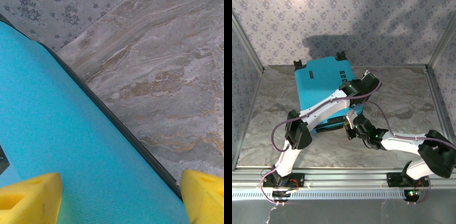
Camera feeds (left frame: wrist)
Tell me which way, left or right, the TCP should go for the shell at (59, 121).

Left, no doubt.

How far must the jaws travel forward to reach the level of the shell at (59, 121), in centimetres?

Roughly 4.2 centimetres ahead of the tips.

